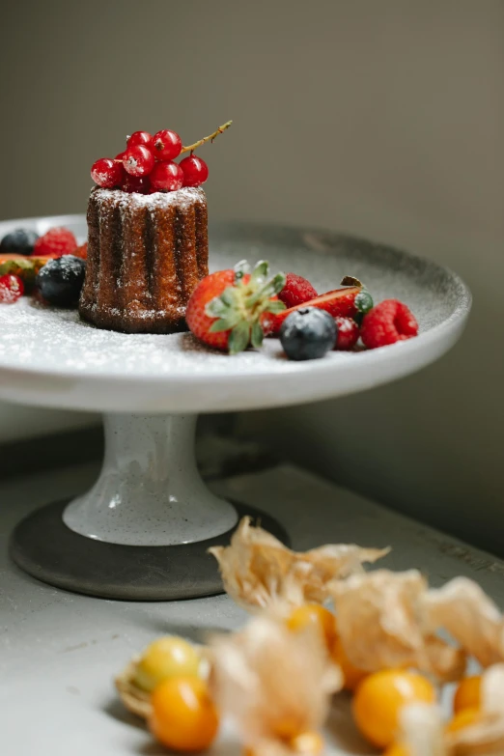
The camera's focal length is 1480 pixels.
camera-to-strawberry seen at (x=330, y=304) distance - 51.1 centimetres
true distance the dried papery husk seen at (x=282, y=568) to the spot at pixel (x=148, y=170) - 15.0 centimetres
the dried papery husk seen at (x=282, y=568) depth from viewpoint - 47.5 centimetres
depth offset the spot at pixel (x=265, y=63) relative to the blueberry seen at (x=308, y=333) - 17.8 centimetres
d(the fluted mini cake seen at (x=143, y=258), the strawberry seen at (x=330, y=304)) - 7.0 centimetres
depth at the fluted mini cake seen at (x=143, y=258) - 52.7 centimetres
